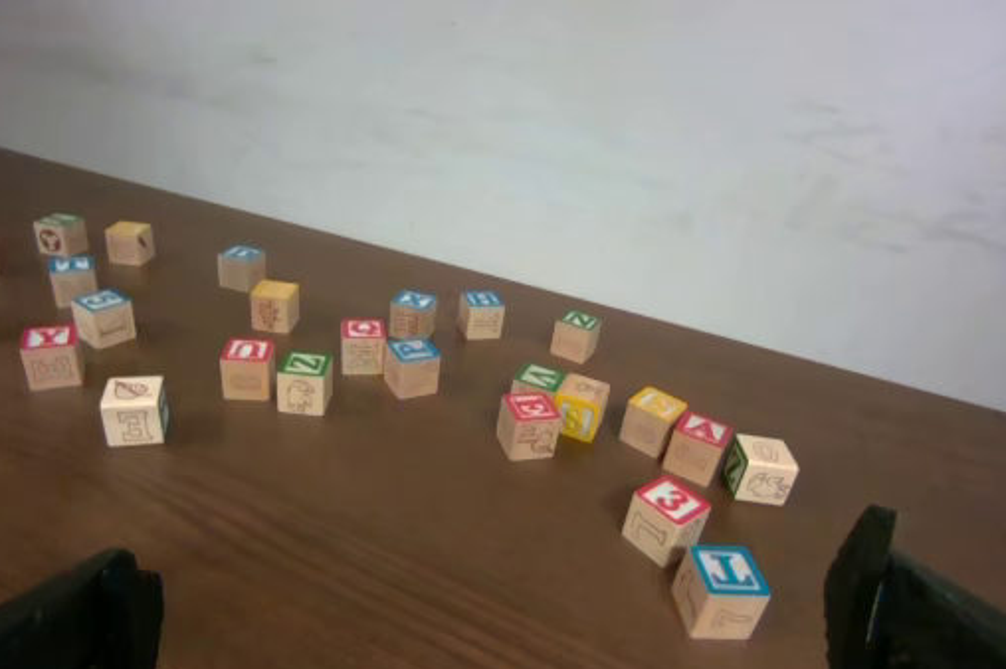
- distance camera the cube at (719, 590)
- Approximately 28.5cm.
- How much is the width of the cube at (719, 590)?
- Approximately 4.4cm.
